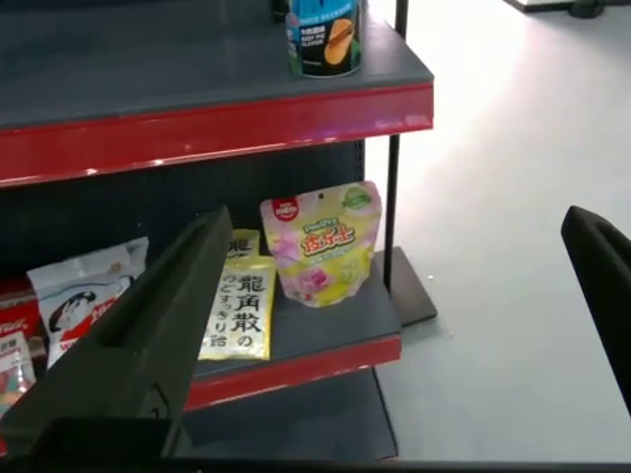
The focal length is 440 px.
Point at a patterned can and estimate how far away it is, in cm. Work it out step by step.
Pixel: (324, 20)
Edge pixels: (288, 38), (359, 38)
Size in pixels = 359 - 288 = 71 px
Physical size ≈ 5.9 cm
Distance = focal length × physical size / size in pixels = 440 × 5.9 / 71 = 36.6 cm
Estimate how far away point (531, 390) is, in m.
1.18
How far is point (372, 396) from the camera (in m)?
1.04
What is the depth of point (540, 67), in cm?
243.6
